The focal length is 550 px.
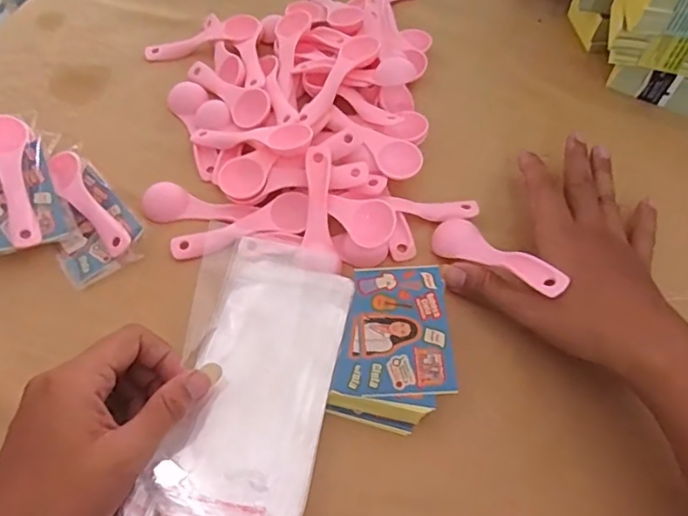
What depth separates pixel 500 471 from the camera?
13.36 inches

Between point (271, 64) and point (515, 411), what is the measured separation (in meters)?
0.364

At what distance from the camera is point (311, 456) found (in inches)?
12.63

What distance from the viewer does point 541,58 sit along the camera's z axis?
1.789 feet

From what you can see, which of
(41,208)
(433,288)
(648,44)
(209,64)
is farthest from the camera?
(209,64)

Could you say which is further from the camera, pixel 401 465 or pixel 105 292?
pixel 105 292

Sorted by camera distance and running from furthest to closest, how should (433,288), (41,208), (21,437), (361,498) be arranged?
(41,208), (433,288), (361,498), (21,437)

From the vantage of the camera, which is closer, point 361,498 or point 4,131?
point 361,498

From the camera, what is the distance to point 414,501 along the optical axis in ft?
1.097

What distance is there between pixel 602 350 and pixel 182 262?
0.294 m

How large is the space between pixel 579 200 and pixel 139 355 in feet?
1.049

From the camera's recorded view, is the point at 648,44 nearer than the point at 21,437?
No

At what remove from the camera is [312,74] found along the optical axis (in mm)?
497

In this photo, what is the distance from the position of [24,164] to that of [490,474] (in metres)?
0.407

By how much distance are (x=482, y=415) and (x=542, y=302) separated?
0.083m

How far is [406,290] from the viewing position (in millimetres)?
377

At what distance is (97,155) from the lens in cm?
45.4

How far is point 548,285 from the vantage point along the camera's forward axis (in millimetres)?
347

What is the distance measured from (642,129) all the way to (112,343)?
0.472 metres

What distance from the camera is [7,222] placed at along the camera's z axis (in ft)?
1.340

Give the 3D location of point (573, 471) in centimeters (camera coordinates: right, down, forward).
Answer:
(14.0, 13.1, 33.3)

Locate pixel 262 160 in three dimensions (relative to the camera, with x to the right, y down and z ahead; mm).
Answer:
(-64, -77, 431)

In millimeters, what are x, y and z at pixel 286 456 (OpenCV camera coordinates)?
(-34, 116, 320)
